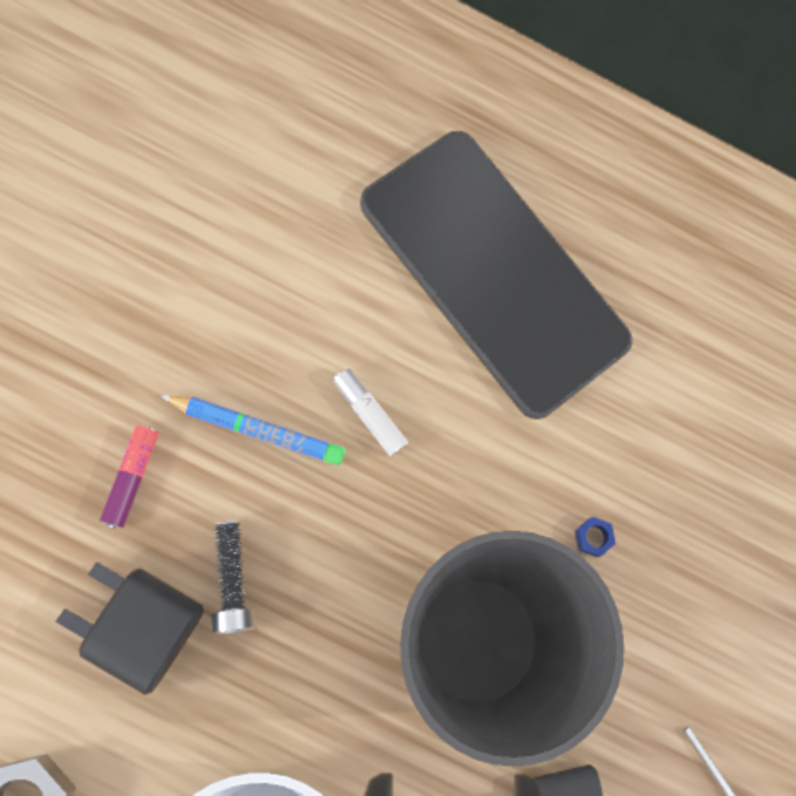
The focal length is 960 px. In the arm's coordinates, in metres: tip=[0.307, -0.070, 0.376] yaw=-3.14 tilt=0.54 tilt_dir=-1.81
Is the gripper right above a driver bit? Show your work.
Driver bit: at (707, 762)
Where the gripper would land: (350, 666)
Offset right in the image: about 0.161 m
Offset up in the image: about -0.041 m
Image right, in the arm's axes = (cos(yaw), sin(yaw)) = (cos(-3.14), sin(-3.14)) = (-1.000, -0.002)
Image up, in the arm's axes = (-sin(yaw), cos(yaw)) = (0.002, -1.000)
Move = offset right * image right + offset up * image up = 0.161 * (-1.000, -0.002) + (-0.041) * (0.002, -1.000) = (-0.161, 0.041) m
Target = tip + move = (0.307, -0.070) + (-0.161, 0.041) = (0.146, -0.029) m
Length of the move = sqrt((-0.161)^2 + 0.041^2) = 0.166 m
Lined up (within 0.02 m)? 0.166 >= 0.02, so no
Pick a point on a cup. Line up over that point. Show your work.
Cup: at (511, 649)
Where the gripper would land: (350, 666)
Offset right in the image: about 0.071 m
Offset up in the image: about 0.008 m
Image right, in the arm's axes = (cos(yaw), sin(yaw)) = (cos(-3.14), sin(-3.14)) = (-1.000, -0.002)
Image up, in the arm's axes = (-sin(yaw), cos(yaw)) = (0.002, -1.000)
Move = offset right * image right + offset up * image up = 0.071 * (-1.000, -0.002) + 0.008 * (0.002, -1.000) = (-0.071, -0.008) m
Target = tip + move = (0.307, -0.070) + (-0.071, -0.008) = (0.236, -0.078) m
Length of the move = sqrt((-0.071)^2 + (-0.008)^2) = 0.071 m
Already lined up (within 0.02 m)? 0.071 >= 0.02, so no
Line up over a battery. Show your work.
Battery: at (370, 412)
Where the gripper would land: (350, 666)
Offset right in the image: about 0.005 m
Offset up in the image: about 0.111 m
Image right, in the arm's axes = (cos(yaw), sin(yaw)) = (cos(-3.14), sin(-3.14)) = (-1.000, -0.002)
Image up, in the arm's axes = (-sin(yaw), cos(yaw)) = (0.002, -1.000)
Move = offset right * image right + offset up * image up = 0.005 * (-1.000, -0.002) + 0.111 * (0.002, -1.000) = (-0.005, -0.111) m
Target = tip + move = (0.307, -0.070) + (-0.005, -0.111) = (0.302, -0.181) m
Length of the move = sqrt((-0.005)^2 + (-0.111)^2) = 0.111 m
Already lined up (within 0.02 m)? 0.111 >= 0.02, so no
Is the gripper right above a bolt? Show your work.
Bolt: at (231, 582)
Where the gripper would land: (350, 666)
Offset right in the image: about -0.052 m
Offset up in the image: about 0.034 m
Image right, in the arm's axes = (cos(yaw), sin(yaw)) = (cos(-3.14), sin(-3.14)) = (-1.000, -0.002)
Image up, in the arm's axes = (-sin(yaw), cos(yaw)) = (0.002, -1.000)
Move = offset right * image right + offset up * image up = -0.052 * (-1.000, -0.002) + 0.034 * (0.002, -1.000) = (0.052, -0.034) m
Target = tip + move = (0.307, -0.070) + (0.052, -0.034) = (0.359, -0.104) m
Length of the move = sqrt(0.052^2 + (-0.034)^2) = 0.062 m
Lined up (within 0.02 m)? 0.062 >= 0.02, so no
